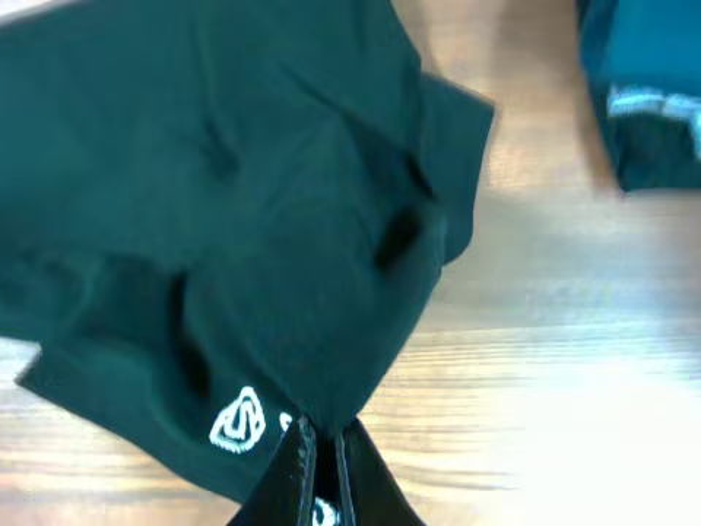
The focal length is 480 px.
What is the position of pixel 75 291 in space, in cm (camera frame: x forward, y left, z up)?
(42.7, 25.4, -2.6)

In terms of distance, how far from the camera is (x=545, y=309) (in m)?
0.407

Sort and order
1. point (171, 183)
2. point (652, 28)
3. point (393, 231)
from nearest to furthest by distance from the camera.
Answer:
point (652, 28) → point (393, 231) → point (171, 183)

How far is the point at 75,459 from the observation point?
0.461 metres

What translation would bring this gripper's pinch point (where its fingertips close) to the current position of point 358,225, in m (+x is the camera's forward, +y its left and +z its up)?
(0.303, -0.010, 0.066)

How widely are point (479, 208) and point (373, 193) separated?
0.094 metres

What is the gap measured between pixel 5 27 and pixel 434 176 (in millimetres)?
459

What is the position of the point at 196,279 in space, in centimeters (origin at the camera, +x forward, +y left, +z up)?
(41.6, 13.7, -1.5)

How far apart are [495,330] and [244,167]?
0.856 feet

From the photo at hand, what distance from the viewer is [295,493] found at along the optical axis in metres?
0.061

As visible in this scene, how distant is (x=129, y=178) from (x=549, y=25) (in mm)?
396

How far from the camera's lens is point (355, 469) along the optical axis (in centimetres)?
6.8

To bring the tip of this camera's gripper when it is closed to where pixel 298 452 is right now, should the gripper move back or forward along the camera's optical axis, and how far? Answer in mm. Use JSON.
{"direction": "back", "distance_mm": 22}

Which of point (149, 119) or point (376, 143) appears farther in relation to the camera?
point (149, 119)

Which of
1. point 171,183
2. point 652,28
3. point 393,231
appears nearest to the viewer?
point 652,28

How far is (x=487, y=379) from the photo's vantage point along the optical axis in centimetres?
41.3

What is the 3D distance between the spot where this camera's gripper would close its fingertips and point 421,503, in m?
0.378

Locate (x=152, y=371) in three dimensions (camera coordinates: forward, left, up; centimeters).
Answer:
(40.8, 17.3, -9.5)

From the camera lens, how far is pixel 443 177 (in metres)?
0.401

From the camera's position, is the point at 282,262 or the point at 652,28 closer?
the point at 652,28

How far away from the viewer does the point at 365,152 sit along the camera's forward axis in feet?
1.322

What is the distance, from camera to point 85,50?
444mm

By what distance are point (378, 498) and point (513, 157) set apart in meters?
0.393

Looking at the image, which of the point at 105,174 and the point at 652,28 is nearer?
the point at 652,28

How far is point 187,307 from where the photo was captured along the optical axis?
1.359 ft

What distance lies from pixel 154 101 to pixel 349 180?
0.203 meters

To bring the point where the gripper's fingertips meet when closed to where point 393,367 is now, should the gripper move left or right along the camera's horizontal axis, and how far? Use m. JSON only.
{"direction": "right", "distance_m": 0.042}
